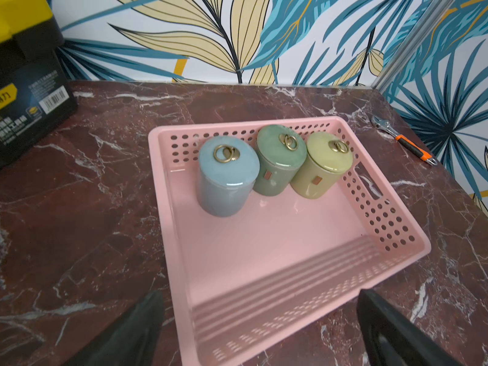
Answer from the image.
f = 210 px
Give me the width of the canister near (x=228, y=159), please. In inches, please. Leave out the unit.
2.8
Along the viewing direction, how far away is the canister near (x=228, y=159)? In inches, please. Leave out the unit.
9.8
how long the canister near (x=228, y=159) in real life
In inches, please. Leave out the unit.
4.3
